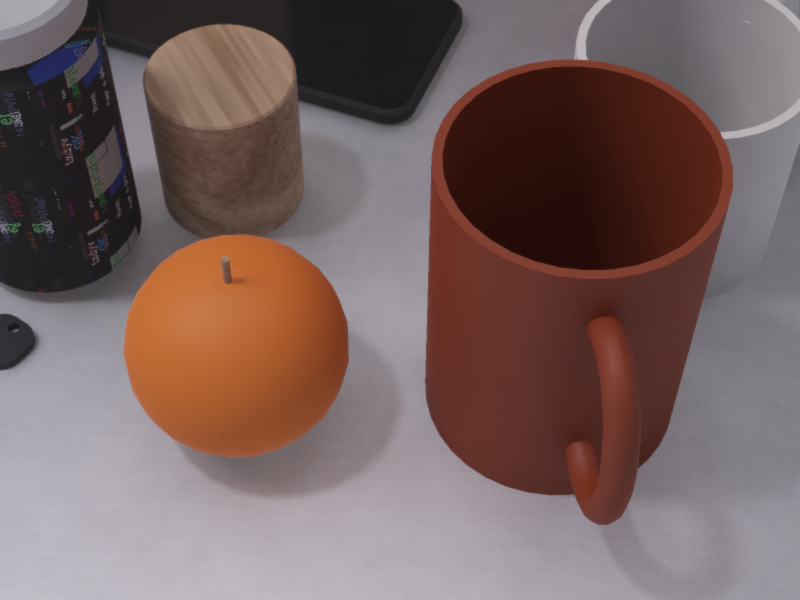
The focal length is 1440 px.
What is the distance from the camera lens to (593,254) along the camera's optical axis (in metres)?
0.487

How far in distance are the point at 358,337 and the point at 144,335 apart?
92 mm

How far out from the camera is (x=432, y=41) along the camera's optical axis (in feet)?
1.908

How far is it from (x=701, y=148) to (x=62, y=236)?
0.213 meters

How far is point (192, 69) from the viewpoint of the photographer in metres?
0.497

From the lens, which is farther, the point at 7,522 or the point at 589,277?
the point at 7,522

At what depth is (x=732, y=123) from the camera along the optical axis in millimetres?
530

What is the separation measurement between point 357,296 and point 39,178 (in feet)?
0.389

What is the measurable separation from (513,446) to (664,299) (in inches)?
3.11

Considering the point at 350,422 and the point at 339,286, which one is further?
the point at 339,286

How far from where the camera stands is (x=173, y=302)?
0.430 m

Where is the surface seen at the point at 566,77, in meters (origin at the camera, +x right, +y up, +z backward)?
(0.050, 0.066, -0.427)

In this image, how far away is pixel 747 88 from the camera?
20.25 inches

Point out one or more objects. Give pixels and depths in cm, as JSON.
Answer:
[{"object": "mug", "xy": [542, 326], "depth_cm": 39.3}]

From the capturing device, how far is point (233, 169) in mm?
496

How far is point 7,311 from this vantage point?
507 mm

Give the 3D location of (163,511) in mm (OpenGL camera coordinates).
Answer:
(-75, -67, -457)

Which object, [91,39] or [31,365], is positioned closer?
[91,39]
